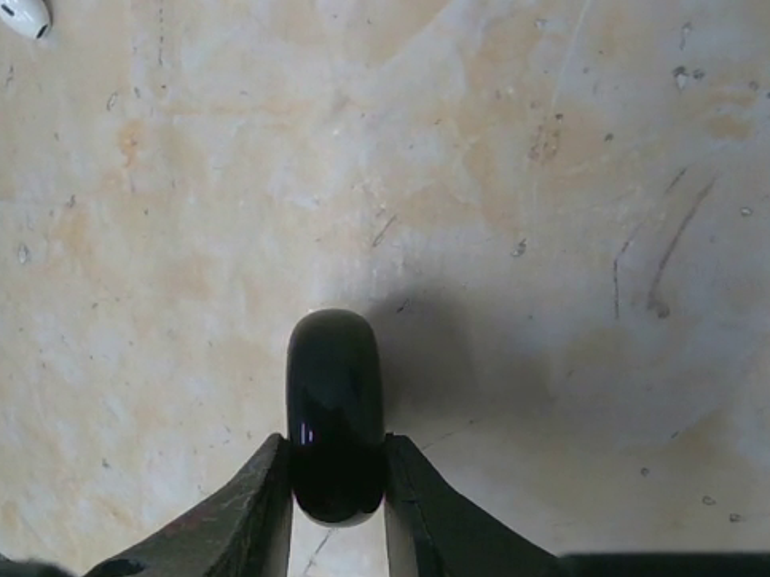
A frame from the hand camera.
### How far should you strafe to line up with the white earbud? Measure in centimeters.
Left by 10.5 cm.

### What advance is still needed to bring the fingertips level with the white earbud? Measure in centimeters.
13.4 cm.

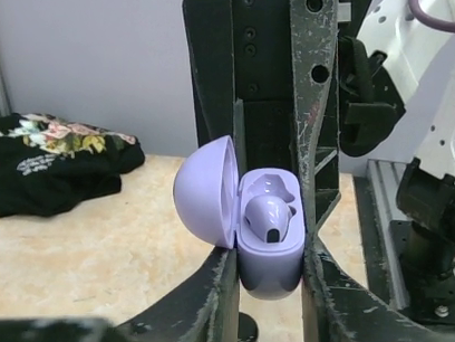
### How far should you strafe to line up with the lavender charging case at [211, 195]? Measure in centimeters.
Left by 1.7 cm.

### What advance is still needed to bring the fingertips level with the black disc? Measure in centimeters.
9.4 cm.

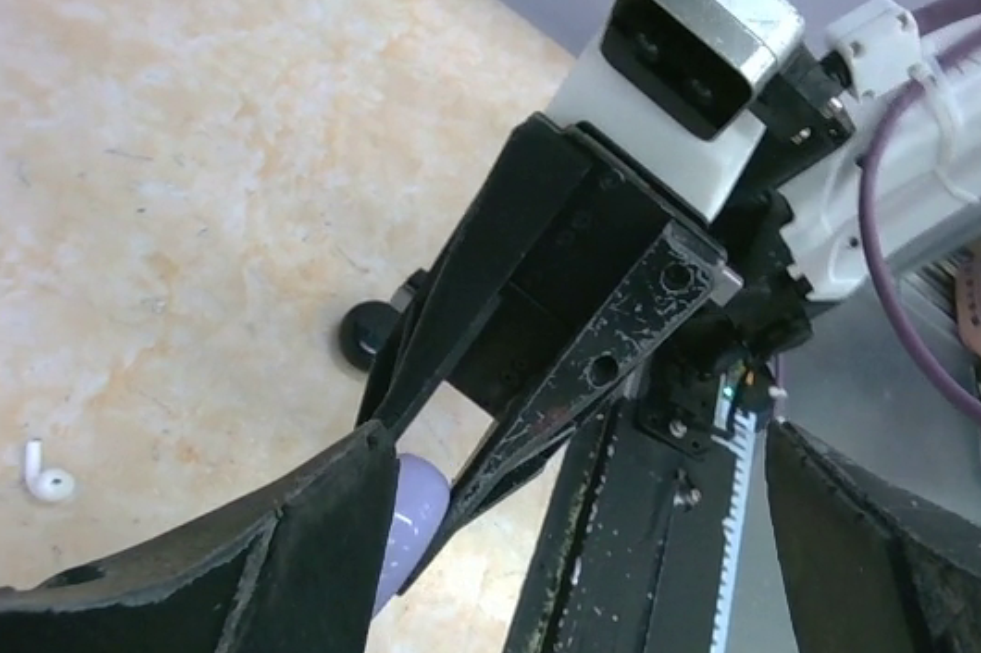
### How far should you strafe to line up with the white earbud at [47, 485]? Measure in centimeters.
Left by 24.8 cm.

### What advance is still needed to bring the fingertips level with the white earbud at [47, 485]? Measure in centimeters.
8.1 cm.

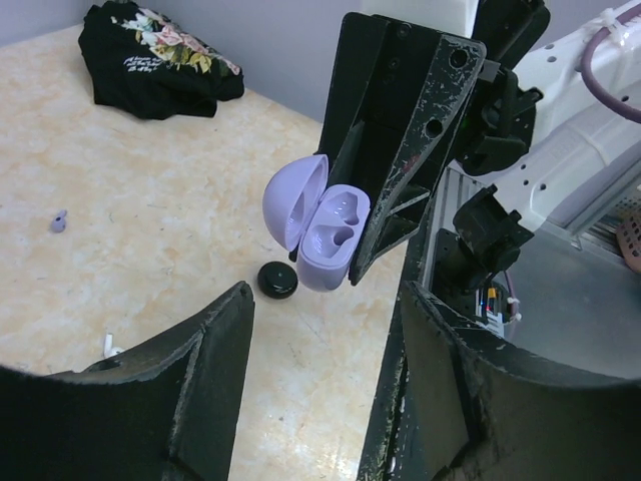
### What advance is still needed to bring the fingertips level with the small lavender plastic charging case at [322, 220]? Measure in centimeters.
2.4 cm.

